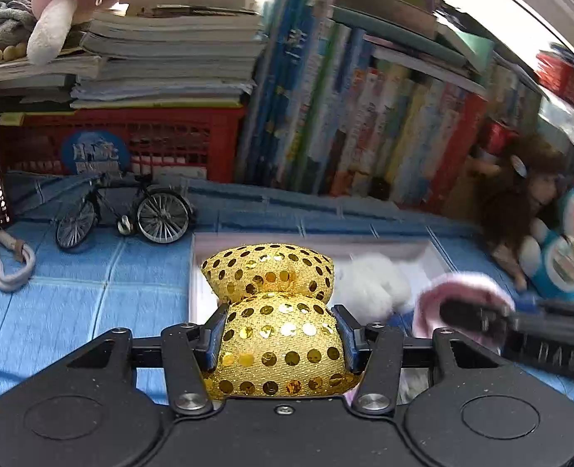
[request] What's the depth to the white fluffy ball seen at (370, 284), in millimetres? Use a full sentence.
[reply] In camera coordinates, the white fluffy ball seen at (370, 284) has a depth of 298 millimetres.
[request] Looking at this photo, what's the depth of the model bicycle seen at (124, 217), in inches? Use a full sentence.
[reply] The distance from the camera to the model bicycle seen at (124, 217) is 12.5 inches.
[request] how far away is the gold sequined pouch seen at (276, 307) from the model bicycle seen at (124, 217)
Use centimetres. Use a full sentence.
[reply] Taking depth into account, the model bicycle seen at (124, 217) and the gold sequined pouch seen at (276, 307) are 26.7 centimetres apart.
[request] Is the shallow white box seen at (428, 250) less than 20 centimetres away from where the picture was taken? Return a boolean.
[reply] False
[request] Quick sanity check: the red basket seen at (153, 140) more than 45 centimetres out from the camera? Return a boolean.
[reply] False
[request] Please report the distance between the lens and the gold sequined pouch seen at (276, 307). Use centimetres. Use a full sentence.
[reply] Along the camera's viewing axis, the gold sequined pouch seen at (276, 307) is 12.5 centimetres out.
